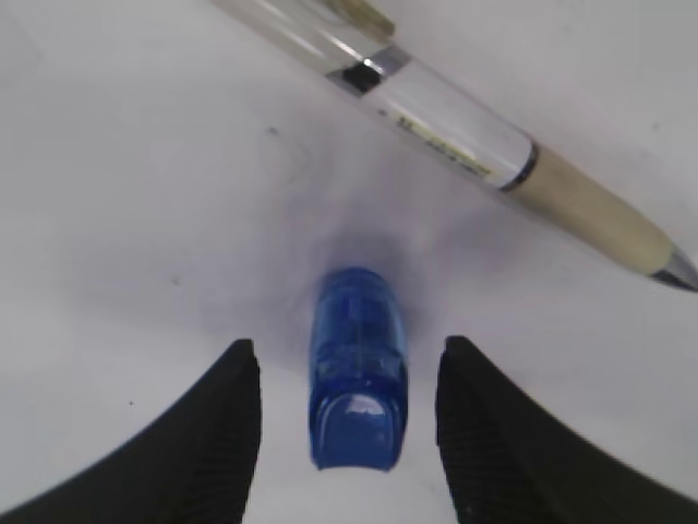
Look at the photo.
Please say if the pen is on the left or right of the tool. Format: JSON
=> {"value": "right"}
In the wrist image, what vertical offset does the pen have from the end effector's pointing axis (mm)? Format: JSON Count up as positive.
=> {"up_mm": 46}
Measure how far the blue pencil sharpener is from the gripper's fingertips. (Unit: mm) Format: JSON
=> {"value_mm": 22}
